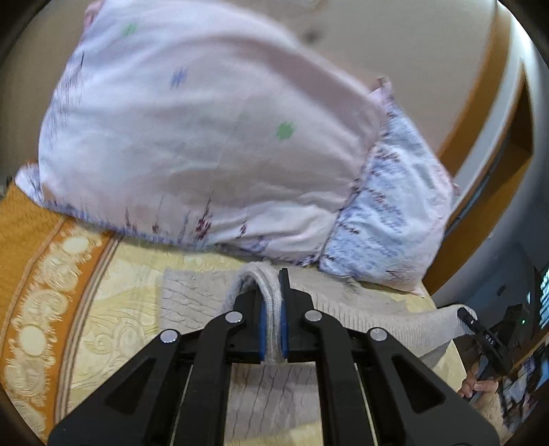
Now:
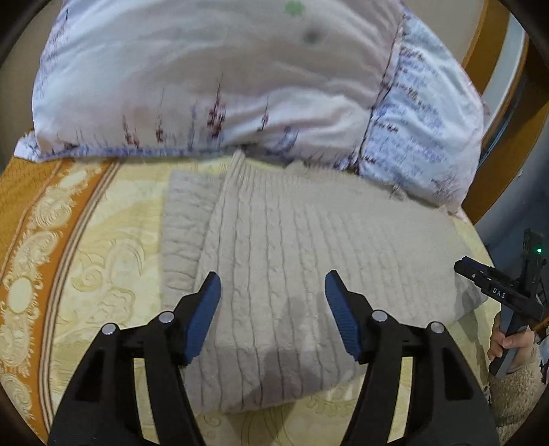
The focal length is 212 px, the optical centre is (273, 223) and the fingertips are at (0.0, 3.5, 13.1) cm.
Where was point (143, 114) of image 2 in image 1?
[143, 212]
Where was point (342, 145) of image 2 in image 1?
[306, 249]
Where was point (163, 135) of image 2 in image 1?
[158, 229]
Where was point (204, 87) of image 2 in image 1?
[197, 199]
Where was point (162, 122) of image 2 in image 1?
[159, 221]
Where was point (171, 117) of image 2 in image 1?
[167, 220]
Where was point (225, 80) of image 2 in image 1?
[215, 194]
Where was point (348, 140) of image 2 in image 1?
[312, 244]
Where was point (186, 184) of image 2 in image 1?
[177, 284]
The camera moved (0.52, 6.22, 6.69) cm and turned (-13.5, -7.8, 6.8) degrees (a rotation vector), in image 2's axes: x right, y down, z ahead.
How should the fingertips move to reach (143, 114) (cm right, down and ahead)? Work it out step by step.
In image 1: (143, 212)
Lens distortion: too large to triangulate
Depth ≈ 16.7 cm
Right of the camera ≈ -13.6 cm
Down from the camera ≈ -11.4 cm
From the fingertips = (right, down, depth) - fingertips = (-13.6, -11.4, 16.7) - (0.0, 3.5, 13.1) = (-13.6, -14.9, 3.6) cm
Would the fingertips close on that exact spot? no
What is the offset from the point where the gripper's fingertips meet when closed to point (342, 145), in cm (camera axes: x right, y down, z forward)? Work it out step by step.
In image 1: (306, 249)
Lens distortion: too large to triangulate
Depth ≈ 27.4 cm
Right of the camera ≈ 9.8 cm
Down from the camera ≈ -11.1 cm
From the fingertips = (right, down, depth) - fingertips = (9.8, -11.1, 27.4) - (0.0, 3.5, 13.1) = (9.8, -14.6, 14.3) cm
Would the fingertips close on that exact spot? no
